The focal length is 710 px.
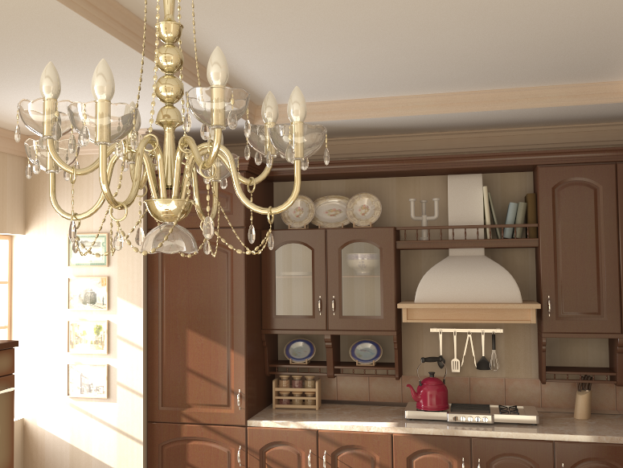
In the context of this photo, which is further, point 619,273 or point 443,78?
point 619,273

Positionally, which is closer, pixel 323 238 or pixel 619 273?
pixel 619 273

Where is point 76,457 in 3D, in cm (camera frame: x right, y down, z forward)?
(-138, 131, 415)

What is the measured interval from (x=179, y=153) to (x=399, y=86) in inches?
102

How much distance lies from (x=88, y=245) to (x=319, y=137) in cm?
331

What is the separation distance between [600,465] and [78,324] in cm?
294

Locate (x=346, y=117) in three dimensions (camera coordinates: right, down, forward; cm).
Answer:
(19, -64, 394)

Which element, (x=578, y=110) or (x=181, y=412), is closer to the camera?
(x=578, y=110)

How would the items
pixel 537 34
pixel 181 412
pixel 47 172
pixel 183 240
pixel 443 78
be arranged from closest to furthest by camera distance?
pixel 183 240 → pixel 47 172 → pixel 537 34 → pixel 443 78 → pixel 181 412

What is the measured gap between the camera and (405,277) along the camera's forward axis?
4.42 metres

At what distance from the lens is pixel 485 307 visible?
12.6 feet

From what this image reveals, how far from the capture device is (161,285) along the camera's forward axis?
413 centimetres

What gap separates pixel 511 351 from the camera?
14.0 ft

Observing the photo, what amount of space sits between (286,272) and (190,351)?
728mm

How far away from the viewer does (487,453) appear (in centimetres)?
368

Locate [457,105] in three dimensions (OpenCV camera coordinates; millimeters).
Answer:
(772, -681, 3808)

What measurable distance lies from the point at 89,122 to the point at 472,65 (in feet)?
8.54

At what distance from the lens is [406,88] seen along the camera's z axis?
3.68m

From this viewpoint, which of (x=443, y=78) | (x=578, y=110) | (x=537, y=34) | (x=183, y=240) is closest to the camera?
(x=183, y=240)

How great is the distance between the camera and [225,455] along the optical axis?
13.1 feet

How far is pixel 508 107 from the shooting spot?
376cm

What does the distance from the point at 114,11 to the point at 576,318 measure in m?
2.85

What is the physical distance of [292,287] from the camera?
4.27 m
